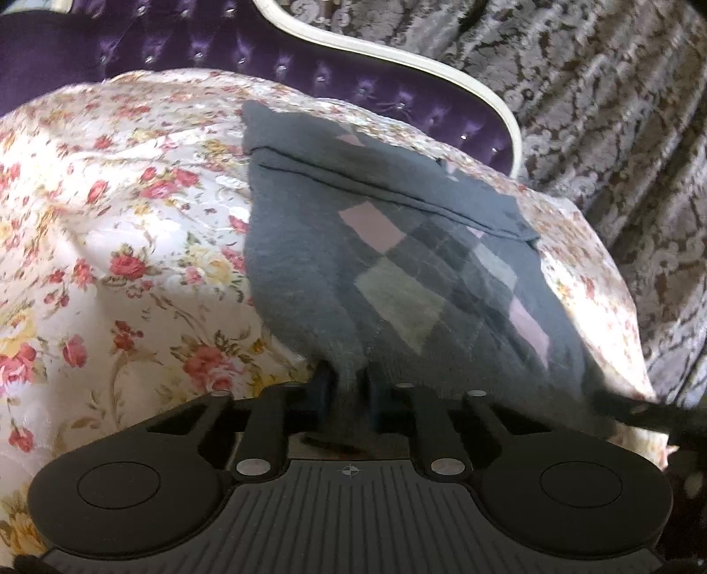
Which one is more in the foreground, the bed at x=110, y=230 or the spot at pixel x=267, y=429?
the spot at pixel x=267, y=429
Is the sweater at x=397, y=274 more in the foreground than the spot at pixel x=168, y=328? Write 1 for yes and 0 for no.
0
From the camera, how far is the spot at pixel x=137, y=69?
0.460 m
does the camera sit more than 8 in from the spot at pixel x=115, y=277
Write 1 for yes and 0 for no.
0
